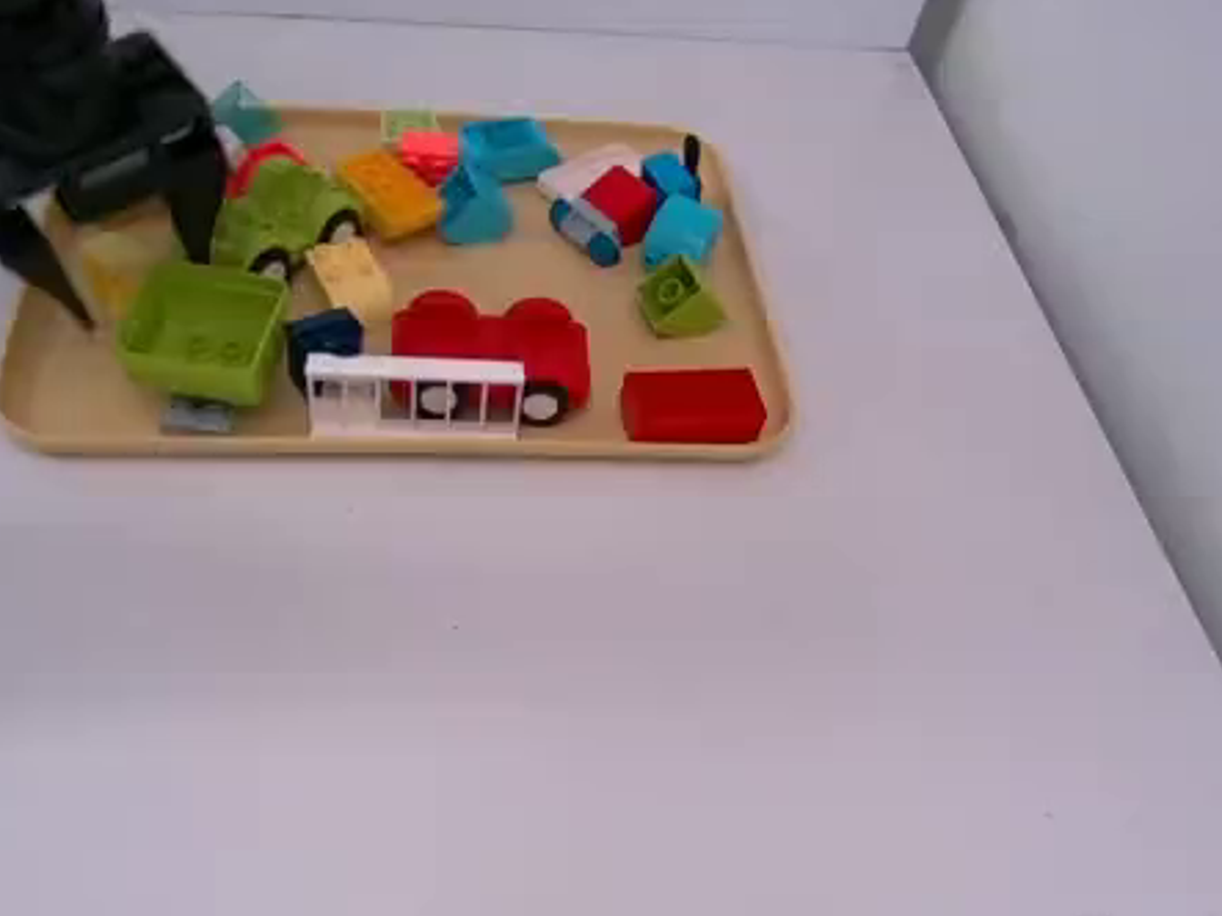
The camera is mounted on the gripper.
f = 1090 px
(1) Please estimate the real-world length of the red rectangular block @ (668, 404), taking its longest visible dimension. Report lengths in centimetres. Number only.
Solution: 6.7
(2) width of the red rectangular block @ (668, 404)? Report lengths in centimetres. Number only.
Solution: 3.6
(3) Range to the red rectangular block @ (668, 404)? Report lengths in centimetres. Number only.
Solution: 51.3
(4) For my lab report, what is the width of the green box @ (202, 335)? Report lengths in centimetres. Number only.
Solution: 7.0
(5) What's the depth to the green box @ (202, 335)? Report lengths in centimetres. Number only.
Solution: 49.9
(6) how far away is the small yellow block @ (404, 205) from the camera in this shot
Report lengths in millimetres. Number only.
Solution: 575
